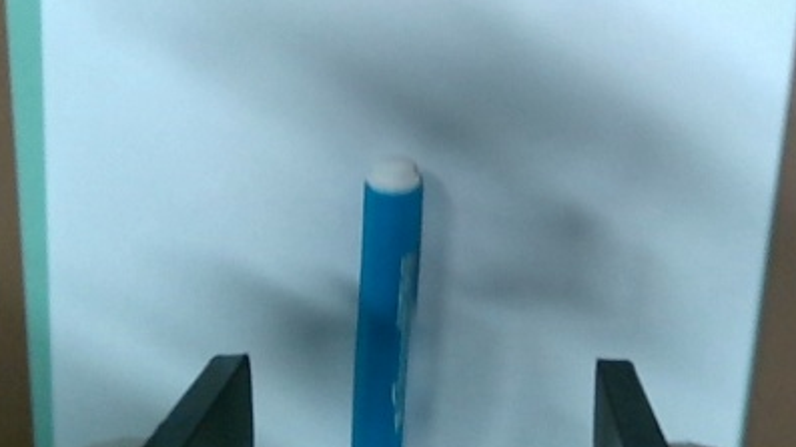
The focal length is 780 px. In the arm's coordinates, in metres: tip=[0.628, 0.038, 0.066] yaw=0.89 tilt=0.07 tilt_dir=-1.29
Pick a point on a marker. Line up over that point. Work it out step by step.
Marker: at (383, 349)
Going straight down, the gripper lands at: (449, 279)
Error right in the picture ~ -0.018 m
Error up in the picture ~ -0.017 m
Picture right, in the arm's axes = (cos(yaw), sin(yaw)) = (cos(0.89), sin(0.89)) = (0.629, 0.777)
Picture up, in the arm's axes = (-sin(yaw), cos(yaw)) = (-0.777, 0.629)
Move = error right * picture right + error up * picture up = -0.018 * (0.629, 0.777) + (-0.017) * (-0.777, 0.629) = (0.002, -0.025) m
Target = tip + move = (0.628, 0.038) + (0.002, -0.025) = (0.630, 0.013) m
Distance to move = sqrt(0.002**2 + (-0.025)**2) = 0.025 m
Lined up before moving (within 0.02 m)? 0.025 >= 0.02, so no
